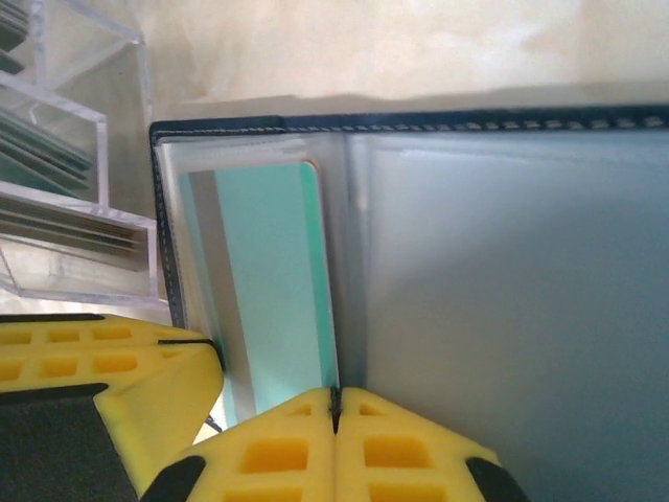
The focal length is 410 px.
whats the distance to the page at x=272, y=261 from the gripper fingers
A rough figure will do. about 4 centimetres
